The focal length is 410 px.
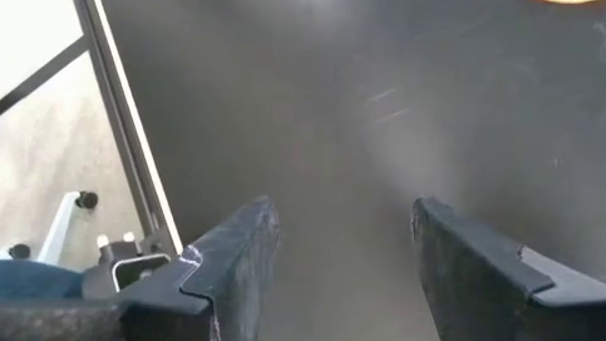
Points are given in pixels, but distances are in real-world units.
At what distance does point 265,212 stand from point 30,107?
6.167 ft

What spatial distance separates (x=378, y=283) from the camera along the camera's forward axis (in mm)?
217

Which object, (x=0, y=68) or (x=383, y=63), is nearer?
(x=383, y=63)

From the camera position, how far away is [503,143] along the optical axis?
0.198 meters

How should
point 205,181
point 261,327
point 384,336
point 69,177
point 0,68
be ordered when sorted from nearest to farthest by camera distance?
point 384,336
point 261,327
point 205,181
point 69,177
point 0,68

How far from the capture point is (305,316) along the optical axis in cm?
23.2

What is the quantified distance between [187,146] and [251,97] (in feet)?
0.185

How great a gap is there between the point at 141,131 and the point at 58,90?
5.039 feet

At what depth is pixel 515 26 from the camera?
20.0 centimetres

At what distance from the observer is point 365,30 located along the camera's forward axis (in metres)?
0.232

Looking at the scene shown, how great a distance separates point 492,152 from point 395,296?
0.088 metres

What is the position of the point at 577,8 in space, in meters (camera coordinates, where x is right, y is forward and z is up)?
(0.133, 0.189, 0.079)

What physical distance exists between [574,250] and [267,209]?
160 millimetres

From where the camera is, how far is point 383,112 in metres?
0.224

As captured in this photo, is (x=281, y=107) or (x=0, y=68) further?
(x=0, y=68)

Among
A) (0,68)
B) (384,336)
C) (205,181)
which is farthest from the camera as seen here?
(0,68)

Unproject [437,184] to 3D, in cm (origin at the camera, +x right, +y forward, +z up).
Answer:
(6.9, 20.9, -0.7)

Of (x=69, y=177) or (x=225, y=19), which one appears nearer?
(x=225, y=19)

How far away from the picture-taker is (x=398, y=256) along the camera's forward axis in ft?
0.703

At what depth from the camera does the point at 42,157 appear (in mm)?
1560

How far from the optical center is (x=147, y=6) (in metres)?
0.304

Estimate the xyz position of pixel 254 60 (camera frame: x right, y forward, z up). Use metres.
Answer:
(-0.031, 0.261, 0.071)

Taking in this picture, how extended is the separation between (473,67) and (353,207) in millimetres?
97
